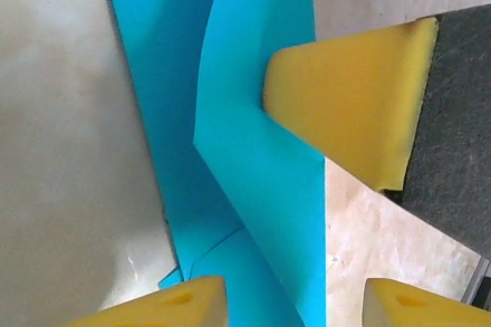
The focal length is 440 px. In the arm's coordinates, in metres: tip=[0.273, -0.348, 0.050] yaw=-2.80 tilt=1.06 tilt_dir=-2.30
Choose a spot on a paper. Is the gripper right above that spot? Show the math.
Paper: pixel (265, 1)
Going straight down, the gripper lands at: (184, 270)
Gap right in the image: about 0.017 m
Gap up in the image: about 0.071 m
Image right, in the arm's axes = (cos(yaw), sin(yaw)) = (cos(-2.80), sin(-2.80)) = (-0.942, -0.335)
Image up, in the arm's axes = (-sin(yaw), cos(yaw)) = (0.335, -0.942)
Move = gap right * image right + gap up * image up = 0.017 * (-0.942, -0.335) + 0.071 * (0.335, -0.942) = (0.008, -0.073) m
New position = tip + move = (0.273, -0.348) + (0.008, -0.073) = (0.281, -0.421) m
Distance to move = sqrt(0.008^2 + (-0.073)^2) = 0.073 m
Lined up (within 0.02 m)? 0.073 >= 0.02, so no
